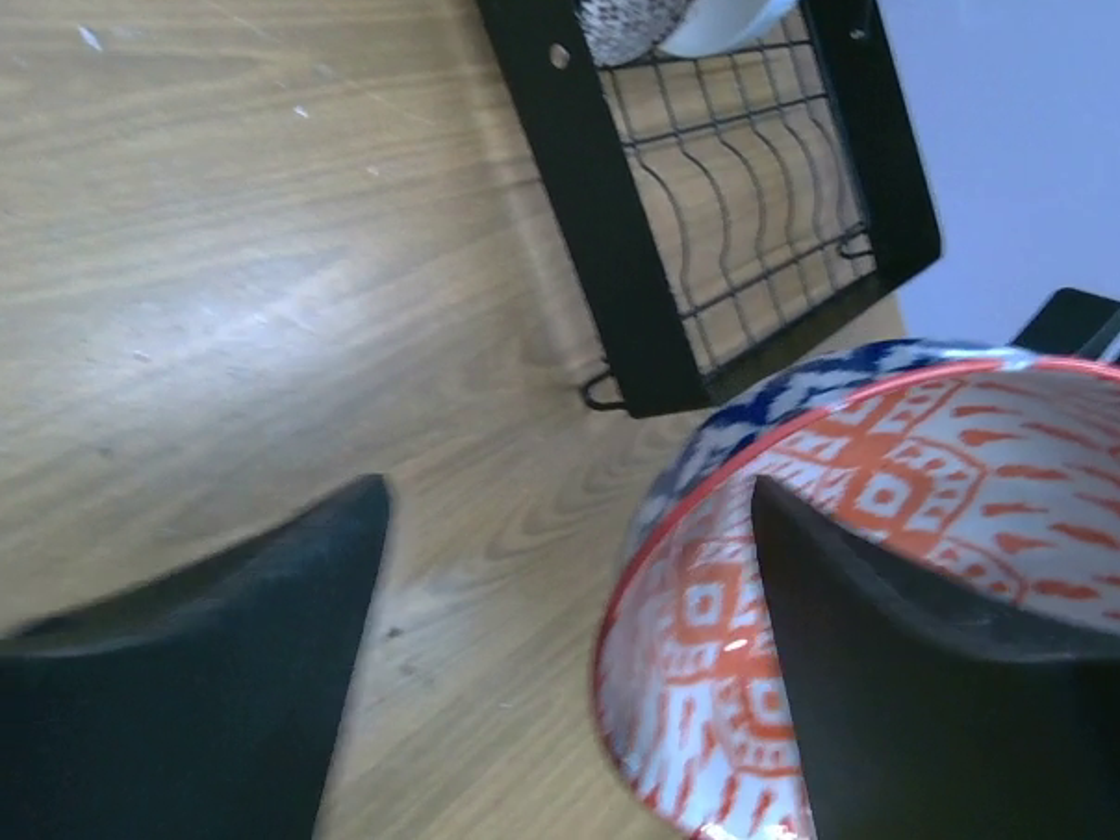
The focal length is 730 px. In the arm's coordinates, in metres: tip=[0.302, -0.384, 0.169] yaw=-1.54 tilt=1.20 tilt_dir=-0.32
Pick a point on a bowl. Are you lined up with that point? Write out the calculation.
Bowl: pixel (1024, 473)
Where the gripper would land if it went straight down: (306, 516)
Gap right in the picture ≈ 0.083 m
Gap up in the picture ≈ 0.005 m
Picture right, in the arm's axes = (cos(yaw), sin(yaw)) = (cos(-1.54), sin(-1.54)) = (0.031, -1.000)
Picture up, in the arm's axes = (-sin(yaw), cos(yaw)) = (1.000, 0.031)
Move = gap right × picture right + gap up × picture up = 0.083 × (0.031, -1.000) + 0.005 × (1.000, 0.031) = (0.008, -0.083) m
Goal = tip + move = (0.302, -0.384) + (0.008, -0.083) = (0.310, -0.467) m
Length of the move = √(0.008² + (-0.083)²) = 0.083 m
Lined up (within 0.02 m)? 0.083 ≥ 0.02, so no
